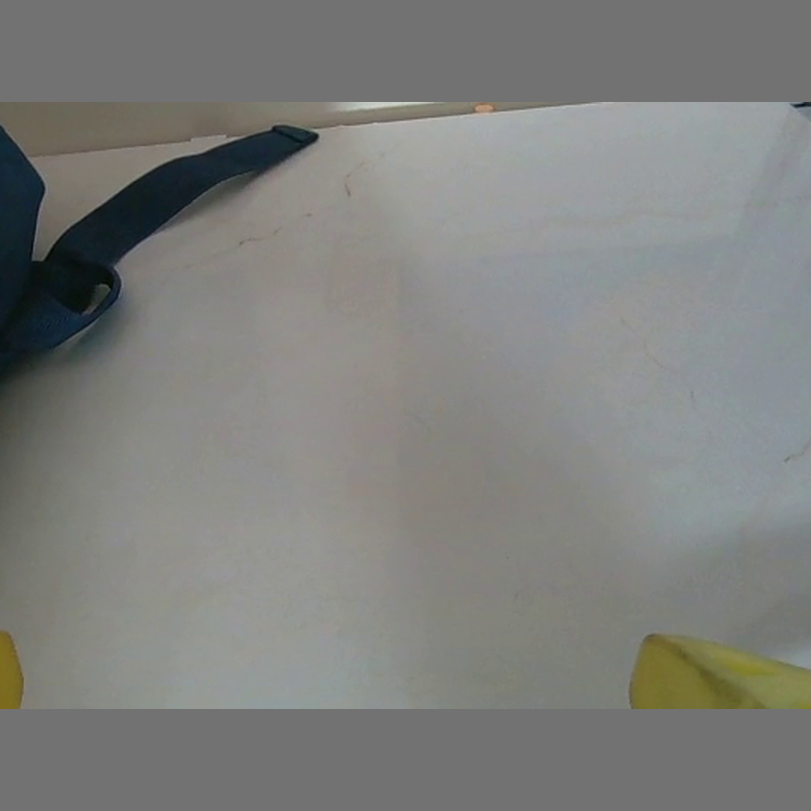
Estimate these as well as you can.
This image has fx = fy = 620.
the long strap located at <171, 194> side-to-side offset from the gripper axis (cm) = left 7.8
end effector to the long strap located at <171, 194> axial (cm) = 26.7
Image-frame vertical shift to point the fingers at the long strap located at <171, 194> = up
